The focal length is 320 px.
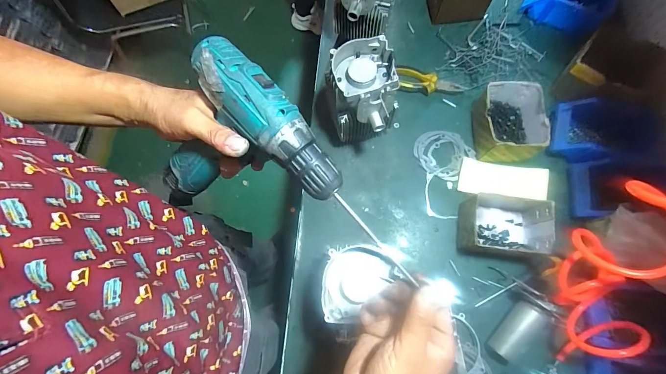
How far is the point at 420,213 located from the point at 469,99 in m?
0.311

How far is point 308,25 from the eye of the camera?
163.3cm

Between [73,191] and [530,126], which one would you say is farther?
[530,126]

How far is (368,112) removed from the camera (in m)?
0.571

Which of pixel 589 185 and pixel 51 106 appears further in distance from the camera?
pixel 589 185

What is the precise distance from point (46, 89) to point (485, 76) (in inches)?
32.33

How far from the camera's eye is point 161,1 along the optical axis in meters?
1.184

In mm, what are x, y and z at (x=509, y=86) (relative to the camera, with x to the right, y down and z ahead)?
(374, -213, 672)

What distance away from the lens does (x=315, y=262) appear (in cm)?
68.6

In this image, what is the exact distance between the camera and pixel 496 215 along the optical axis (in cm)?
67.2

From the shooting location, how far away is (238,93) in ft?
0.936

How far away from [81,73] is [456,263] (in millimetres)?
674

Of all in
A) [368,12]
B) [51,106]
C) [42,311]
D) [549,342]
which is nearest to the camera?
[42,311]

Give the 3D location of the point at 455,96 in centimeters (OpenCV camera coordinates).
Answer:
(29.4, -21.9, 76.1)

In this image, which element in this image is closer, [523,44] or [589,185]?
[589,185]

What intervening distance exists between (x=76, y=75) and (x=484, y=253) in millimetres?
708

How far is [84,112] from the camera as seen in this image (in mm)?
318

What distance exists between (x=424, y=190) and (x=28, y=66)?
0.644m

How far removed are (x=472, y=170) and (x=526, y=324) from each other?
1.048 feet

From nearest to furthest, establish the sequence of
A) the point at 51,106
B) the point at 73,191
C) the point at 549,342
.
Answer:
the point at 73,191 < the point at 51,106 < the point at 549,342

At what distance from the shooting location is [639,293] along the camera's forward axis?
1.952 ft

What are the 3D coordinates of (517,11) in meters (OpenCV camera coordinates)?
(0.475, -0.451, 0.813)

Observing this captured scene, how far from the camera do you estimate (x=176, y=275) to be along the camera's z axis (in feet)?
0.983
